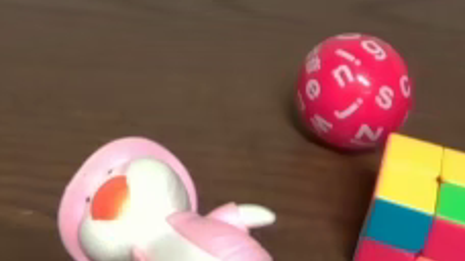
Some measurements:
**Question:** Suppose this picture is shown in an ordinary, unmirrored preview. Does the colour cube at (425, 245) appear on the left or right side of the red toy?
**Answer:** Right

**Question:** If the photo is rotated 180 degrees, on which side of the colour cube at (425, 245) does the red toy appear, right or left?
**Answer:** Right

